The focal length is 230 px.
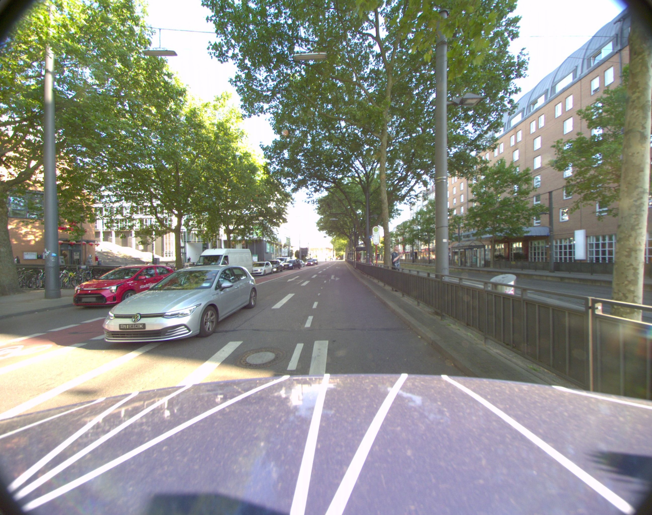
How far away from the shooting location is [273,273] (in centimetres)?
2635

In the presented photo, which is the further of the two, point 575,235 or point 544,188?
point 544,188

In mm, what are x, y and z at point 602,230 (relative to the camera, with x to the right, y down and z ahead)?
(30237, -3252, 25196)

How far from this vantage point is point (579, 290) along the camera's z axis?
432 inches

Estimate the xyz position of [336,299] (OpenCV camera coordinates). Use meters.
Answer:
(0.39, 1.59, 9.15)

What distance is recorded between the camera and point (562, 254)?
29.7m

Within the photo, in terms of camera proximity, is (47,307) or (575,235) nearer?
(47,307)

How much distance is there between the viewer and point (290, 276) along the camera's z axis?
22.3m

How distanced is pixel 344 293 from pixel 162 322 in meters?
7.54

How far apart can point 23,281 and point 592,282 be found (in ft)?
99.6

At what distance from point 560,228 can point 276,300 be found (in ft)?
128

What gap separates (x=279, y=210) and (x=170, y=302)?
27.3 m

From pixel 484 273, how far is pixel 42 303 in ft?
93.2

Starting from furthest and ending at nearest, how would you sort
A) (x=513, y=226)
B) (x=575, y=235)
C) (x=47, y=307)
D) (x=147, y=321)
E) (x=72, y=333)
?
(x=575, y=235)
(x=513, y=226)
(x=47, y=307)
(x=72, y=333)
(x=147, y=321)

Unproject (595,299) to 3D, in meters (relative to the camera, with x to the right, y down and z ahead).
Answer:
(10.25, 1.51, 8.77)

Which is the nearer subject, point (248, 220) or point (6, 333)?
point (6, 333)

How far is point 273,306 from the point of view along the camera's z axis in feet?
27.4

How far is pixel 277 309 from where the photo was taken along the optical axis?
7.61m

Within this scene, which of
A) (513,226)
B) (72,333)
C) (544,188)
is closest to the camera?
(72,333)

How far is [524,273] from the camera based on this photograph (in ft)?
57.6

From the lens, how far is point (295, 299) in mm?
9541

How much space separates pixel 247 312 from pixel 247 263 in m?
12.6

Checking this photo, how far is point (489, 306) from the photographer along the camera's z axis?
332 cm
